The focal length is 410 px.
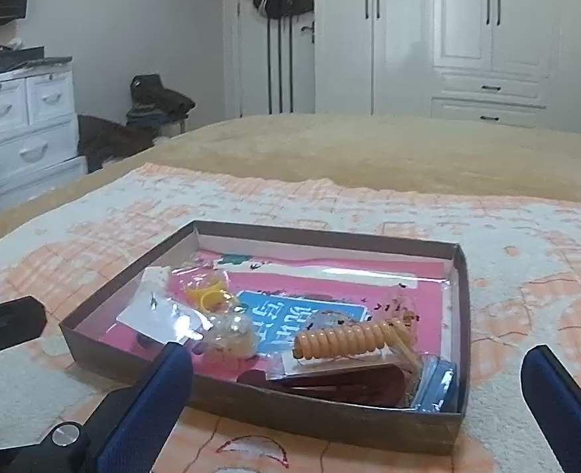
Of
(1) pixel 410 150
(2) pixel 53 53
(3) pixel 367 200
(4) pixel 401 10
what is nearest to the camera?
(3) pixel 367 200

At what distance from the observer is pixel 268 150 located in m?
1.012

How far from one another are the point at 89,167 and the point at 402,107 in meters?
1.936

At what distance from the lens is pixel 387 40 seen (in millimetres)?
2398

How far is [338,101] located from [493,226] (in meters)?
2.343

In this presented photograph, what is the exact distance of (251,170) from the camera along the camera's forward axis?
32.52 inches

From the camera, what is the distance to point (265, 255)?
454mm

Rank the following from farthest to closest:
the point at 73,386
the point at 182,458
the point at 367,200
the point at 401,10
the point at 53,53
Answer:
1. the point at 401,10
2. the point at 53,53
3. the point at 367,200
4. the point at 73,386
5. the point at 182,458

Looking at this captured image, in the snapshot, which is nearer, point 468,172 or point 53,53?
point 468,172

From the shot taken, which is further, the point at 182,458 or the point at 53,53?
the point at 53,53

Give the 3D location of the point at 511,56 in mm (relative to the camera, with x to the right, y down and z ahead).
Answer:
(1370, -1174, 2148)

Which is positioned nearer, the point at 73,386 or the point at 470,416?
the point at 470,416

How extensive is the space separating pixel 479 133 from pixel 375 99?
1.417 meters

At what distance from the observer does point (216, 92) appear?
10.929ft

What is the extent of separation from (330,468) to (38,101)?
67.22 inches

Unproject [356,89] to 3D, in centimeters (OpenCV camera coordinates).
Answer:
(42.1, -98.7, 258.7)

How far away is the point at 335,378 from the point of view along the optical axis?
9.04 inches

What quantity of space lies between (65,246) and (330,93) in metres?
2.430

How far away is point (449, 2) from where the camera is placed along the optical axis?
2.161 meters

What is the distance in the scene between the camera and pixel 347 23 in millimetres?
2437

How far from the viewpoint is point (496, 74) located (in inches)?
87.72

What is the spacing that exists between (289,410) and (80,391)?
16.7cm

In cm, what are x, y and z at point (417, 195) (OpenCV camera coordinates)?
(20.1, -6.5, 62.4)
